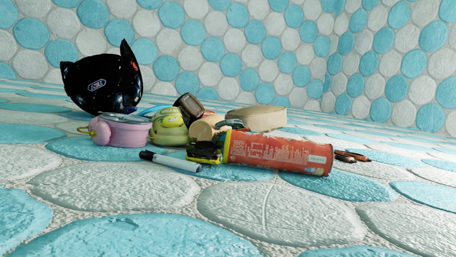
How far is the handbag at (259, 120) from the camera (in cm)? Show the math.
Edge pixels: (225, 118), (287, 118)
Physical size across the view ≈ 20.8 cm
Size in the image = 287 - 225 = 62 px
Focal length ≈ 330 px
Depth = focal length × physical size / size in the image = 330 × 20.8 / 62 = 110.7 cm
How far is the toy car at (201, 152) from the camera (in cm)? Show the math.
Edge pixels: (186, 148), (221, 154)
Physical size across the view ≈ 7.1 cm
Size in the image = √((221 - 186)² + (154 - 148)²) = 36 px
Depth = focal length × physical size / size in the image = 330 × 7.1 / 36 = 65.1 cm
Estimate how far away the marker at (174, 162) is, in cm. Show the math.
Edge pixels: (139, 154), (202, 169)
Physical size across the view ≈ 11.8 cm
Size in the image = √((202 - 139)² + (169 - 154)²) = 65 px
Depth = focal length × physical size / size in the image = 330 × 11.8 / 65 = 59.9 cm
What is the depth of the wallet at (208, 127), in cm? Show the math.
Edge pixels: (188, 128), (227, 127)
Physical size across the view ≈ 11.8 cm
Size in the image = √((227 - 188)² + (128 - 127)²) = 39 px
Depth = focal length × physical size / size in the image = 330 × 11.8 / 39 = 99.8 cm
